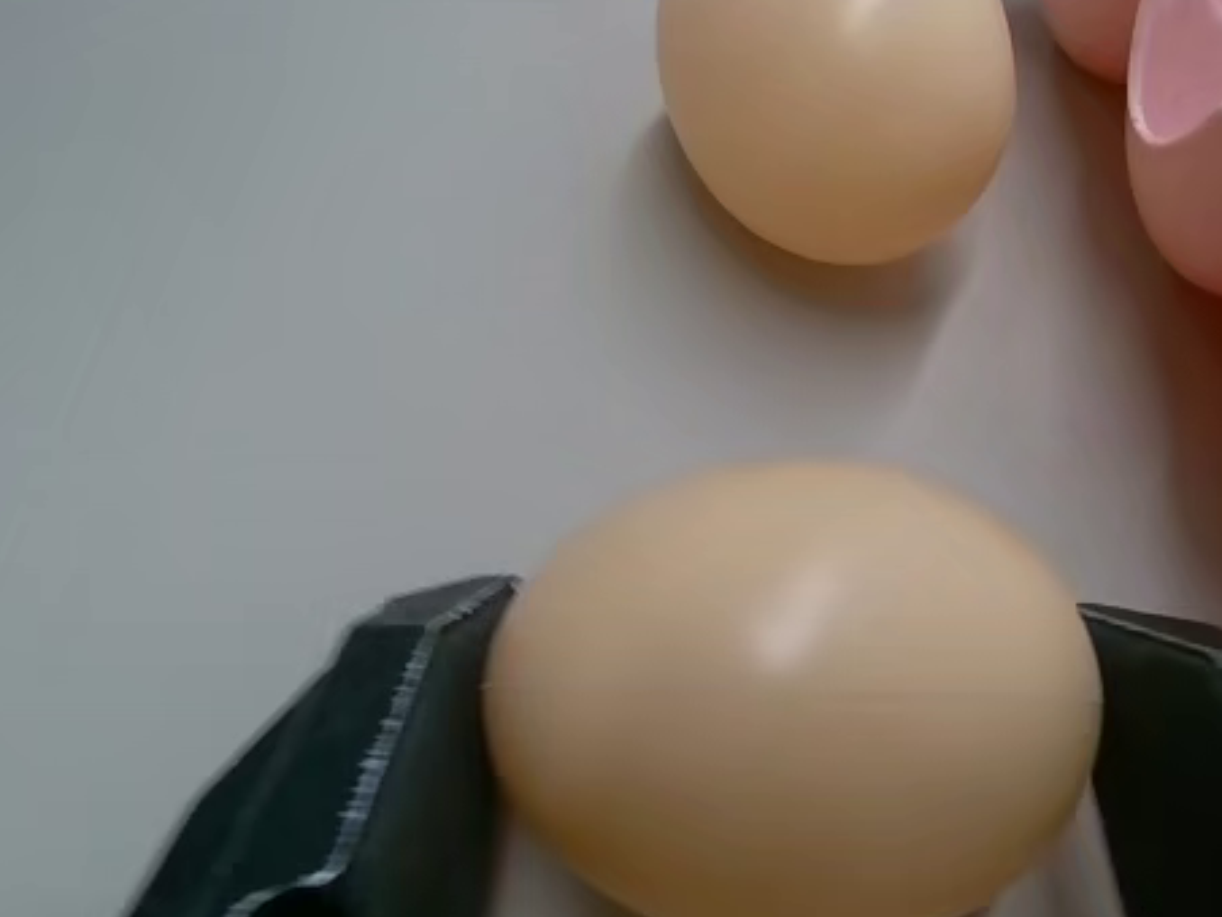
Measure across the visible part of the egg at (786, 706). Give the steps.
True size ≈ 4.8 cm
Edge pixels: (485, 706), (1098, 706)
Size in the image = 1098 − 485 = 613 px
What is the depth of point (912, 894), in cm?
7.6
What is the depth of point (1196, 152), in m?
0.117
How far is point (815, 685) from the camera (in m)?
0.072
